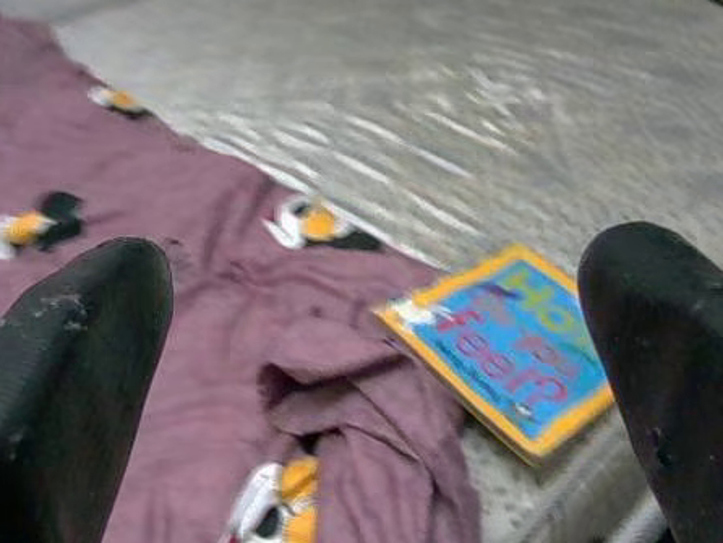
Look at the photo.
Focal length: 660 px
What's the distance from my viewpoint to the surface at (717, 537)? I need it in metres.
0.073
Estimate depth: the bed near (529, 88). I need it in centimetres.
89.5
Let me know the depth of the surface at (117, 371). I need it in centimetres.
8.1
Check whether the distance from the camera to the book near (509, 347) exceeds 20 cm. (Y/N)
Y
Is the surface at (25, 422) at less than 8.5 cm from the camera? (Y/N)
Y
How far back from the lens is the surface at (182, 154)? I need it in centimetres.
80.3
